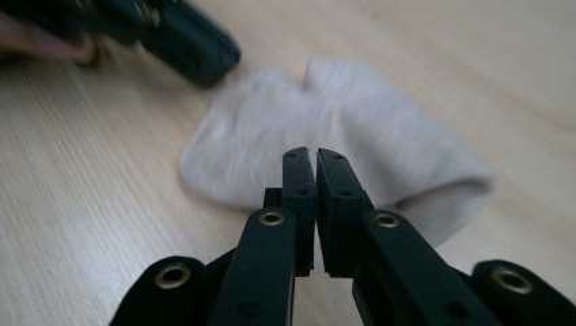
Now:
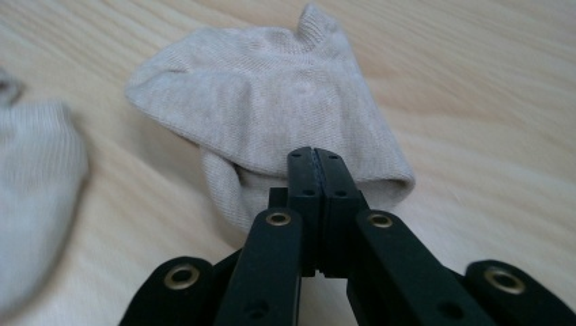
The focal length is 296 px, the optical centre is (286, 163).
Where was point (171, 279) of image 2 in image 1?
on the gripper
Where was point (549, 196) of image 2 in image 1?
out of view
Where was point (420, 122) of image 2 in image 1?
out of view
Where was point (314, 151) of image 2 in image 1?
moved
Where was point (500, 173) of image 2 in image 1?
out of view
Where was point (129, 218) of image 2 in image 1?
hidden
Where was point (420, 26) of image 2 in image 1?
out of view
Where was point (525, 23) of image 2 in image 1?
out of view
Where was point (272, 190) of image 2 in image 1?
on the gripper
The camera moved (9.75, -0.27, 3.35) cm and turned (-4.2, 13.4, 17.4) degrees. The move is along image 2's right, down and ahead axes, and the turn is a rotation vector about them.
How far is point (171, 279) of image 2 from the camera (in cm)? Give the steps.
Match in image 1: it moves with the camera, so can't triangulate
Estimated depth ~ 5.7 cm
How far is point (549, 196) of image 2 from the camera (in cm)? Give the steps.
Match in image 1: out of view, so can't triangulate
Estimated depth ~ 12.6 cm
